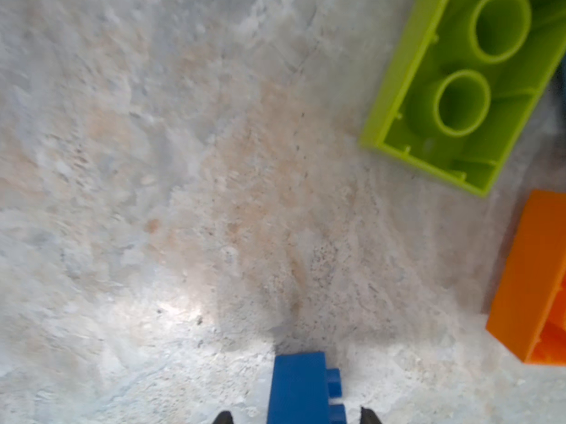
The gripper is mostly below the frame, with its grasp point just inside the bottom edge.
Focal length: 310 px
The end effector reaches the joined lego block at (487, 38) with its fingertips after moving 4.7 cm to the right, 9.7 cm up and 2.7 cm forward.
